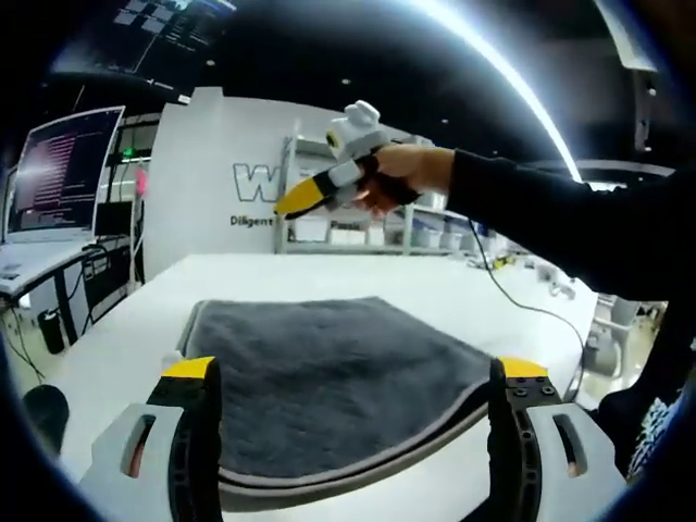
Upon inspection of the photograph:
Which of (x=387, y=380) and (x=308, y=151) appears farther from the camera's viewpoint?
(x=308, y=151)

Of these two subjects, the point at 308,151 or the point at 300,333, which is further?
the point at 308,151

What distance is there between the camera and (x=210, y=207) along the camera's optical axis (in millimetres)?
2272

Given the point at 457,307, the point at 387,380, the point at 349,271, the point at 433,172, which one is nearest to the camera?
the point at 387,380

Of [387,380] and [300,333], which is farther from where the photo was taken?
[300,333]

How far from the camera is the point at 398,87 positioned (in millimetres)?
2243

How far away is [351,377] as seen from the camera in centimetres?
21.1

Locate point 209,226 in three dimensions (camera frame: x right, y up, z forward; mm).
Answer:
(-1665, 391, 2300)

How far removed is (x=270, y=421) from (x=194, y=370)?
94 millimetres

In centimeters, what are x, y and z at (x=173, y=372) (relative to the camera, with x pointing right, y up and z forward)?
(-8.4, -5.3, 7.4)

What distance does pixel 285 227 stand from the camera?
214.1 cm

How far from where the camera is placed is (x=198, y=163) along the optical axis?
6.844ft

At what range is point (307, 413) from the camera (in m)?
0.15

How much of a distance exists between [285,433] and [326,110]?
3.43 m

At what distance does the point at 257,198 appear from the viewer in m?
2.54

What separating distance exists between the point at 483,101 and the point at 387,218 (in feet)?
7.58

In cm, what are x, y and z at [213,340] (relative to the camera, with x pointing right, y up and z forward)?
(-17.3, -10.1, 23.8)

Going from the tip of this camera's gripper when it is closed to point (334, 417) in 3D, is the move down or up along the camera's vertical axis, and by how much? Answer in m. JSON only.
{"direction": "down", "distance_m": 0.075}

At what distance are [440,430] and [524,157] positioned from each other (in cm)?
526.5

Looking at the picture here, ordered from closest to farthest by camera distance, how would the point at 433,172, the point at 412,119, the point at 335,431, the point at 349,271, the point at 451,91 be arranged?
the point at 335,431 < the point at 433,172 < the point at 349,271 < the point at 451,91 < the point at 412,119

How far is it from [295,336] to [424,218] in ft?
12.50

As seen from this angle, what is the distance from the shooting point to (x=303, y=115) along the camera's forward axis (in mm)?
2599

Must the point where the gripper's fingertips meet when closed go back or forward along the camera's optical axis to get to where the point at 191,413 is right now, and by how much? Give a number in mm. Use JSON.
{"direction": "back", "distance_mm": 71}

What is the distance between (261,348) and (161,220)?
2766mm

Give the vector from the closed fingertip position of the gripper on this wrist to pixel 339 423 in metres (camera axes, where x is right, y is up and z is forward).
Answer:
(-0.007, -0.076, 0.021)

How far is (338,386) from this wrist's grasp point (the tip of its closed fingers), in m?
0.10

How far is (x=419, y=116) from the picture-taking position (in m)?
2.85
